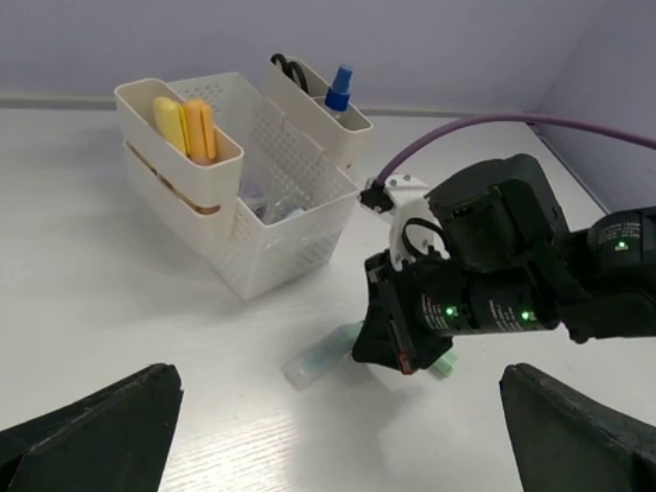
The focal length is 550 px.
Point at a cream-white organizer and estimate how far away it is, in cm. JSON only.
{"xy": [259, 257], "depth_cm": 47.3}
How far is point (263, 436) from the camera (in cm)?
44.3
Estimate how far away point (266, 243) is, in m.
0.47
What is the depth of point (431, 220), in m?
0.43
